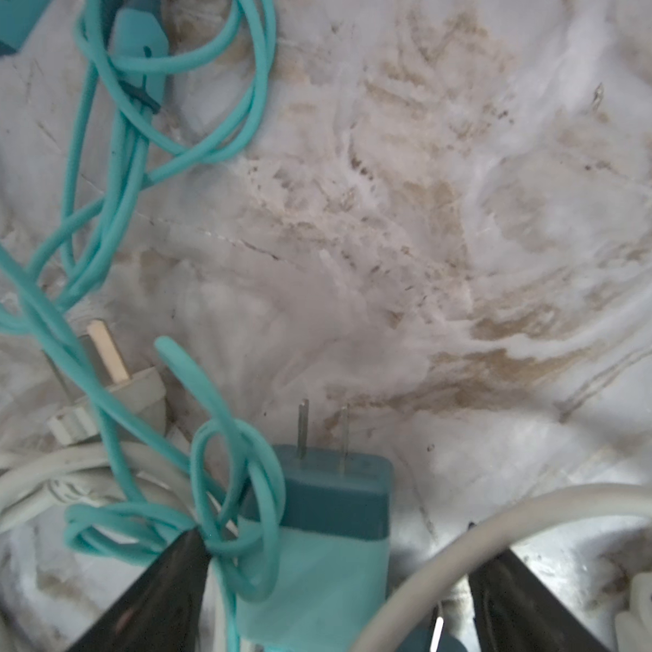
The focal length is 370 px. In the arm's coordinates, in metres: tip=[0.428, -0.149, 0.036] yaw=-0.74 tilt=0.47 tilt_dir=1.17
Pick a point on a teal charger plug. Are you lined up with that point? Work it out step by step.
Teal charger plug: pixel (326, 599)
Where the gripper would land: (336, 545)
Gap right in the image ≈ -0.001 m
Gap up in the image ≈ -0.011 m
Image right, in the arm's axes = (cos(yaw), sin(yaw)) = (cos(-0.74), sin(-0.74)) = (0.738, -0.674)
Image up, in the arm's axes = (-sin(yaw), cos(yaw)) = (0.674, 0.738)
Move = gap right × image right + gap up × image up = -0.001 × (0.738, -0.674) + (-0.011) × (0.674, 0.738) = (-0.008, -0.007) m
Target = tip + move = (0.428, -0.149) + (-0.008, -0.007) = (0.420, -0.156) m
Distance to move = √((-0.008)² + (-0.007)²) = 0.011 m
Lined up (within 0.02 m)? 0.011 < 0.02, so yes
